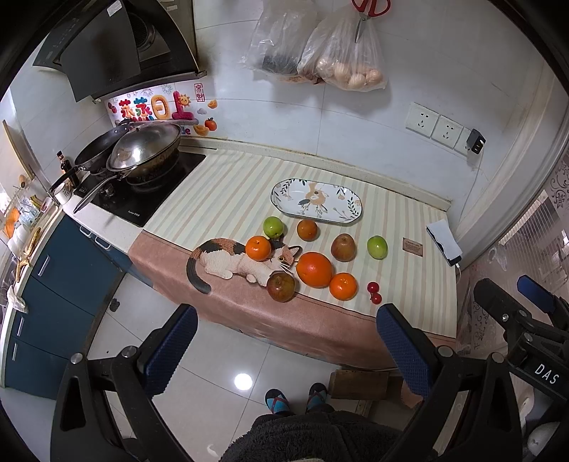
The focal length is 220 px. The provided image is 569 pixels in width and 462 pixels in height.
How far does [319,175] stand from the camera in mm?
749

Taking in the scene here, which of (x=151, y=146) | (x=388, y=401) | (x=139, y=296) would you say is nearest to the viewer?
(x=151, y=146)

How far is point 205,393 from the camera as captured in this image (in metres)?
0.93

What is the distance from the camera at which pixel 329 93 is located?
1.755ft

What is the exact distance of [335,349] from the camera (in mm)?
479

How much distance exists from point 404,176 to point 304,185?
36.3 cm

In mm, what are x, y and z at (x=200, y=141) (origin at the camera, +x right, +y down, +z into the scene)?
(-376, -437, 831)

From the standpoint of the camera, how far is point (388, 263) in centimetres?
55.0

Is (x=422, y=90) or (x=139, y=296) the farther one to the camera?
(x=139, y=296)

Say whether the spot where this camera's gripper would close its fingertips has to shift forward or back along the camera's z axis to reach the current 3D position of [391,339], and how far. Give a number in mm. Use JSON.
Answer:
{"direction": "back", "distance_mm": 37}

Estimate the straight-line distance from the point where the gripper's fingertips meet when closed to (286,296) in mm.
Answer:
339

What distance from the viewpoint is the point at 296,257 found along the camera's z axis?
0.56 metres

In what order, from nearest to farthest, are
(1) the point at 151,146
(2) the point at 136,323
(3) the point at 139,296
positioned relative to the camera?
(1) the point at 151,146 → (2) the point at 136,323 → (3) the point at 139,296

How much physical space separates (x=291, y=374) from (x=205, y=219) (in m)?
0.93

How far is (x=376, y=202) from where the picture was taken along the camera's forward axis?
0.68 meters

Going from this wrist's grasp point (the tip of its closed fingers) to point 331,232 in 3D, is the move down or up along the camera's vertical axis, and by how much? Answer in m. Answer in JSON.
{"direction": "up", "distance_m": 0.060}

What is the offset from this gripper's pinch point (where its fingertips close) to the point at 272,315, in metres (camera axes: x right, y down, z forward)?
(-0.030, 0.131, 0.336)

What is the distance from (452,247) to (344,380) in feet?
2.40

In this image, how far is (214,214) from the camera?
631 mm

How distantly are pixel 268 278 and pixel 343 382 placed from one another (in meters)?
0.71

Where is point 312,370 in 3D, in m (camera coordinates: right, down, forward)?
(0.143, 0.713, 1.049)

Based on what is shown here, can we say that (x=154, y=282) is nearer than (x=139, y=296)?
Yes

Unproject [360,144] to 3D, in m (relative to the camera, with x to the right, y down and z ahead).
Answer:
(0.245, -0.320, 0.641)

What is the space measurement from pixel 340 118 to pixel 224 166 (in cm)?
44.9

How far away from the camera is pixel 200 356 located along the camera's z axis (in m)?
1.05

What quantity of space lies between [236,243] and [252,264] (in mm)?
80

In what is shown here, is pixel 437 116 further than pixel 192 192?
No
